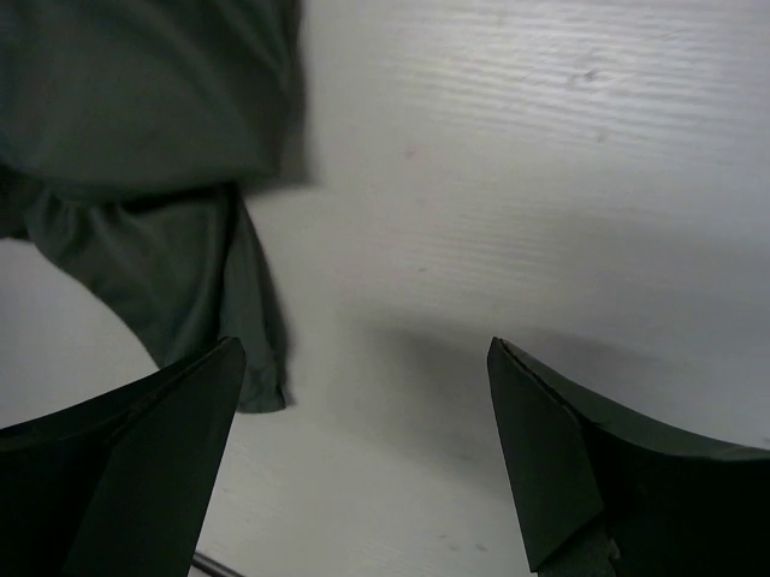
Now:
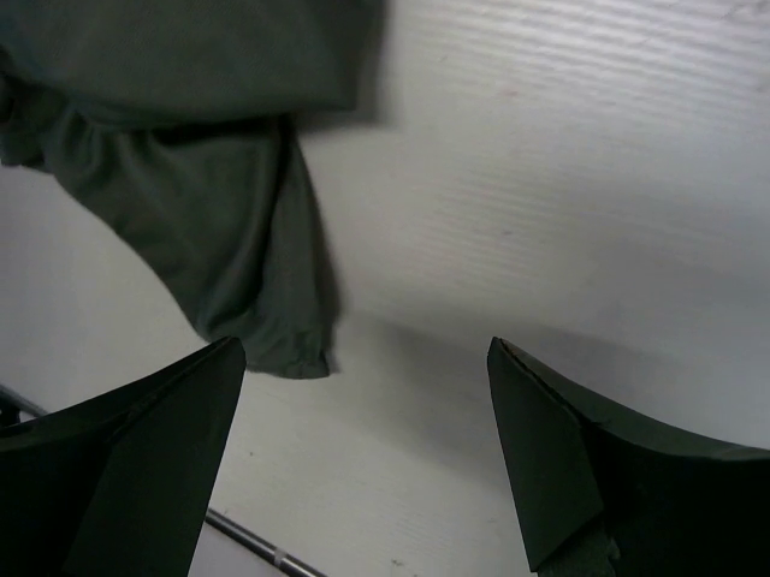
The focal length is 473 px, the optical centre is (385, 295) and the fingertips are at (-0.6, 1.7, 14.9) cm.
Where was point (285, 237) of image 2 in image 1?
[237, 286]
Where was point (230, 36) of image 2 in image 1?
[171, 125]
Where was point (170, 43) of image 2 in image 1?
[123, 134]
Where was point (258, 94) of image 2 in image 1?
[197, 170]
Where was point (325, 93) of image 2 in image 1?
[254, 163]
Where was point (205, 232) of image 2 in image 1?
[169, 287]
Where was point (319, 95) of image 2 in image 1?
[250, 165]
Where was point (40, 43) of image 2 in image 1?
[17, 141]
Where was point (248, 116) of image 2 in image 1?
[195, 186]
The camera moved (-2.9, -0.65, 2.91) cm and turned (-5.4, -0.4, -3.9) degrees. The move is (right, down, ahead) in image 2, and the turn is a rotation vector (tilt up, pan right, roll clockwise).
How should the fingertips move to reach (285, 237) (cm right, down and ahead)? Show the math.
Same point in image 1: (237, 286)
Lens distortion: small
Corrected for the turn = (237, 286) rotated by (5.4, 0.4, 3.9) degrees = (242, 231)
Parallax in x = 242 − 285 = -43 px
Pixels from centre = 242 − 385 = -143 px
Depth = (focal length × move right − pixels from centre × move ahead) ÷ parallax = (473 × (-2.9) − (-143) × 2.91) ÷ (-43) = (-1371.7 − (-416.13)) ÷ (-43) = -955.57 ÷ (-43) = 22.2 cm
Right of the camera = (x − centre x) × depth ÷ focal length = (285 − 385) × 22.2 ÷ 473 = -4.7 cm
Down from the camera = (y − centre y) × depth ÷ focal length = (237 − 295) × 22.2 ÷ 473 = -2.7 cm
Offset = (right, down, depth) − fingertips = (-4.7, -2.7, 22.2) − (-0.6, 1.7, 14.9) = (-4.1, -4.4, 7.3) cm
Would the fingertips close on that exact spot? no
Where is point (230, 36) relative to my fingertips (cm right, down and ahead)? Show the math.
Same point in image 1: (171, 125)
Lens distortion: small
Corrected for the turn = (171, 125) rotated by (5.4, 0.4, 3.9) degrees = (180, 59)
Parallax in x = 180 − 230 = -50 px
Pixels from centre = 180 − 385 = -205 px
Depth = (focal length × move right − pixels from centre × move ahead) ÷ parallax = (473 × (-2.9) − (-205) × 2.91) ÷ (-50) = (-1371.7 − (-596.55)) ÷ (-50) = -775.15 ÷ (-50) = 15.5 cm
Right of the camera = (x − centre x) × depth ÷ focal length = (230 − 385) × 15.5 ÷ 473 = -5.1 cm
Down from the camera = (y − centre y) × depth ÷ focal length = (36 − 295) × 15.5 ÷ 473 = -8.5 cm
Offset = (right, down, depth) − fingertips = (-5.1, -8.5, 15.5) − (-0.6, 1.7, 14.9) = (-4.5, -10.2, 0.6) cm
Would the fingertips close on that exact spot? no
